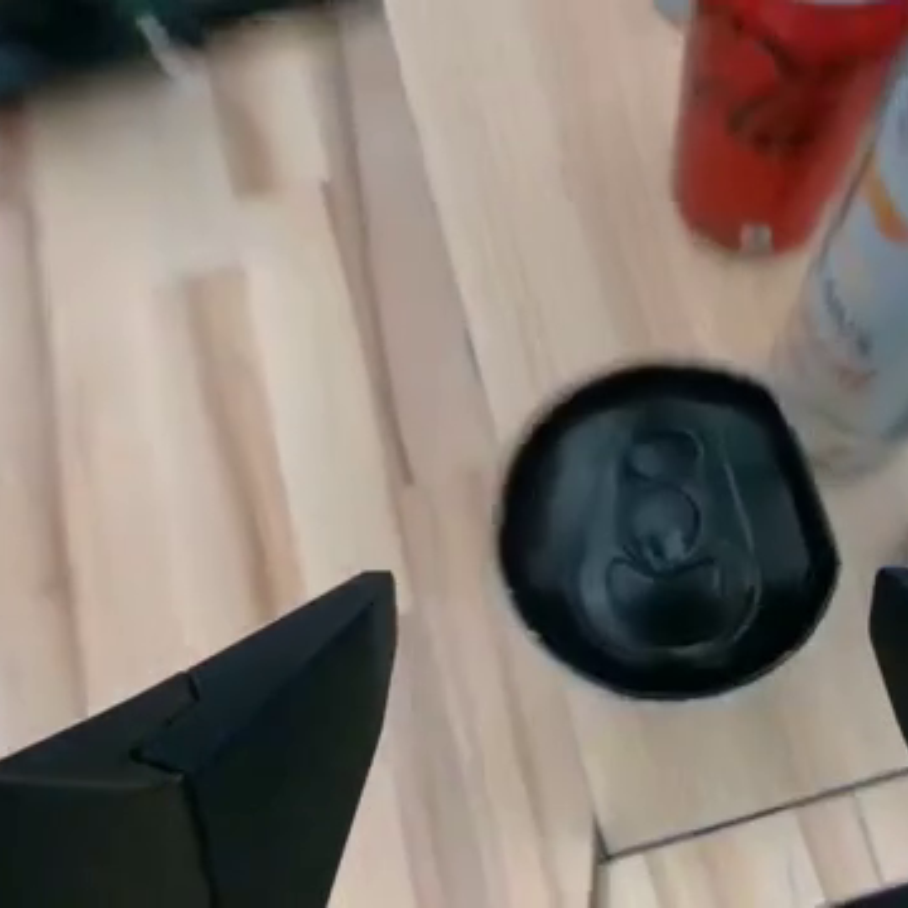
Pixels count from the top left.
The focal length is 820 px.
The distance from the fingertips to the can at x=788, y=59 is 0.16 m.
